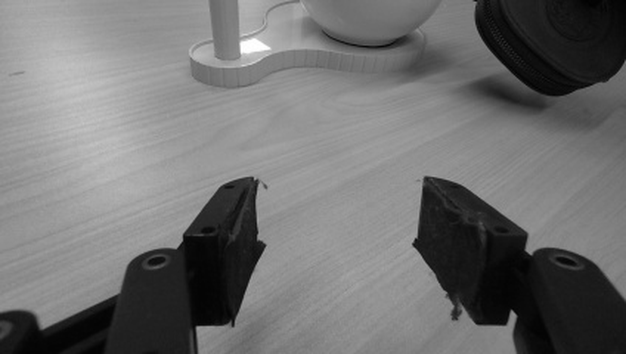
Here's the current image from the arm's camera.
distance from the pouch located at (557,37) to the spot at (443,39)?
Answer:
164mm
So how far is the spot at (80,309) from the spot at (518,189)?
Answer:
219mm
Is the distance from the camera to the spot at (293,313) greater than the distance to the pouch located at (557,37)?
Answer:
no
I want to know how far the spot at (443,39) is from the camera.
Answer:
370mm
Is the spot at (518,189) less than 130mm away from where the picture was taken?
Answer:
no
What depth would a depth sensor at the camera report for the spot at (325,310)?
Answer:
121mm
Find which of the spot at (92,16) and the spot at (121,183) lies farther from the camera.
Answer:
the spot at (92,16)
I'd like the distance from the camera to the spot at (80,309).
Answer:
112mm
